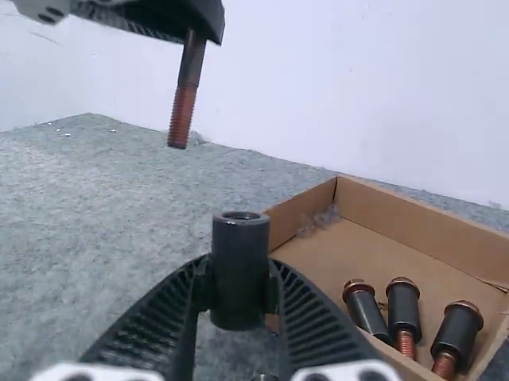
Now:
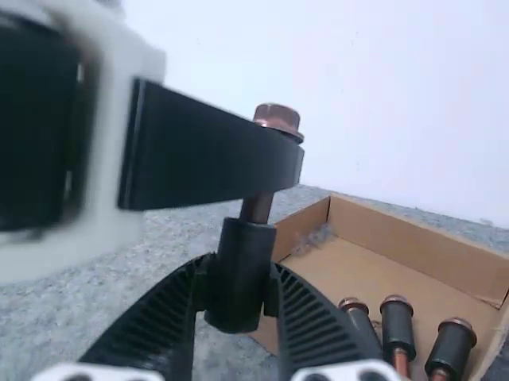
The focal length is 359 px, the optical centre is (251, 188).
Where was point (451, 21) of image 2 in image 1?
out of view
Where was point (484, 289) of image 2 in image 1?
[492, 272]
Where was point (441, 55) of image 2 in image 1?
[456, 32]
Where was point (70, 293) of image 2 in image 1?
[75, 271]
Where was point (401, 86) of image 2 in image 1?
[412, 65]
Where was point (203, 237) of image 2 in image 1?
[208, 217]
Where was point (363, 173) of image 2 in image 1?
[370, 154]
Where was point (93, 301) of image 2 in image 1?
[98, 279]
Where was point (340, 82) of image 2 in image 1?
[350, 60]
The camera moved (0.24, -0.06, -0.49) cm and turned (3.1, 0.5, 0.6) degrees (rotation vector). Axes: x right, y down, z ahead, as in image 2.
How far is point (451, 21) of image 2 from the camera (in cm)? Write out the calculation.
In image 1: out of view, so can't triangulate
Depth by eye ≈ 37.6 cm
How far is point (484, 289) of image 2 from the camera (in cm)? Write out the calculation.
In image 1: (492, 272)
Lens distortion: small
Corrected for the turn = (492, 272) rotated by (-3.1, -0.5, -0.6) degrees = (492, 290)
Disparity in x = 492 - 484 = 8 px, too small to triangulate
Depth by eye ≈ 28.4 cm
